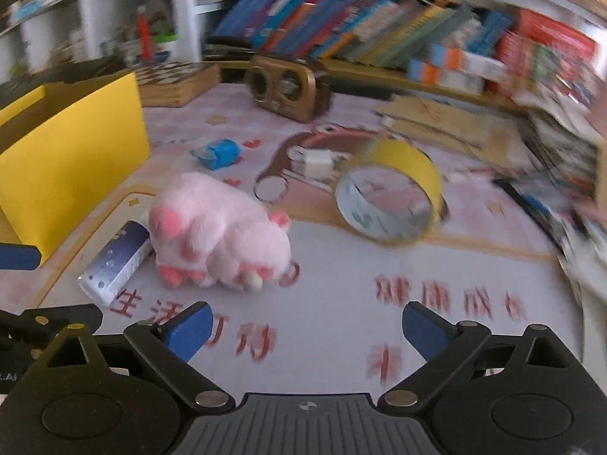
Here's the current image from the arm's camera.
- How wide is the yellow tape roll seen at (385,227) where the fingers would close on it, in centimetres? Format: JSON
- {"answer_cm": 8.4}
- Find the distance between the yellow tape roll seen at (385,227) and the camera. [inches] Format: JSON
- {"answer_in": 11.3}
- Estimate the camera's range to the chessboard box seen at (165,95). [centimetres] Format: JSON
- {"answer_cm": 49.6}
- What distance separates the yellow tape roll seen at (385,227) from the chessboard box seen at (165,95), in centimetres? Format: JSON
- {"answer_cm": 44.8}
